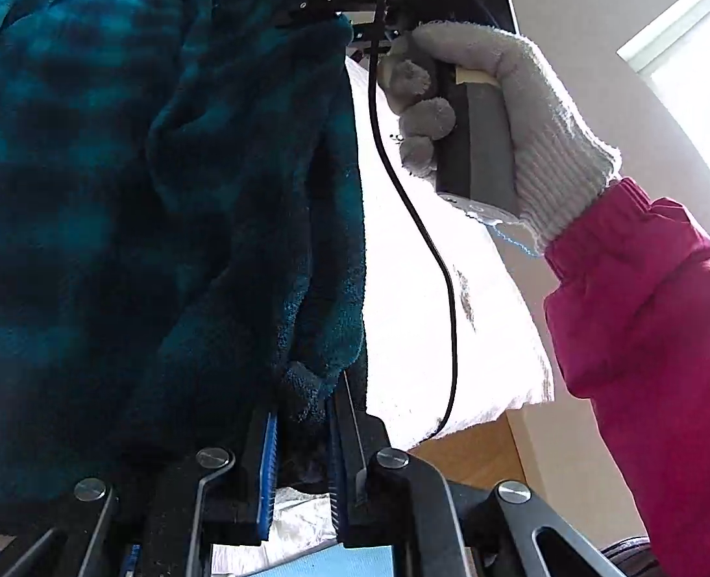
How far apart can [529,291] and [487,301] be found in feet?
2.35

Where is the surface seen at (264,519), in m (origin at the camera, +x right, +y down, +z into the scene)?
(-0.016, 0.044, 0.066)

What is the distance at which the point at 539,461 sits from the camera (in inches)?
42.64

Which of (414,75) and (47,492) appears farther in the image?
(414,75)

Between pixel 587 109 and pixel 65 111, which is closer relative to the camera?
pixel 65 111

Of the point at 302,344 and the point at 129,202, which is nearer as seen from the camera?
the point at 302,344

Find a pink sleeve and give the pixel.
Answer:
(674, 337)

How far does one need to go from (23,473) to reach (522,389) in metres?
0.51

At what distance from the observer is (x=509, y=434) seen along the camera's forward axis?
1176 mm

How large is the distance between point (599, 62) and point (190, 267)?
1.40 meters

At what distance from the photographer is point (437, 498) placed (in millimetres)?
65

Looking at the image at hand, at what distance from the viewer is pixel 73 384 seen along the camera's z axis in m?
0.11

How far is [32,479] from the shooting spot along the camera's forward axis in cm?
8.6

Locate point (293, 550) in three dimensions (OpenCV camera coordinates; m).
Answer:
(-0.067, 0.338, 0.435)

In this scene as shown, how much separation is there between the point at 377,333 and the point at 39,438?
0.785ft

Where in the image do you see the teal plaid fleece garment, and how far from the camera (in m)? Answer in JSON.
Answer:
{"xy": [38, 208], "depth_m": 0.123}

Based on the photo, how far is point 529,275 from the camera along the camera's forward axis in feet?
3.67

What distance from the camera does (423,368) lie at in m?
0.32

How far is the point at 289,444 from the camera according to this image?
0.11 meters
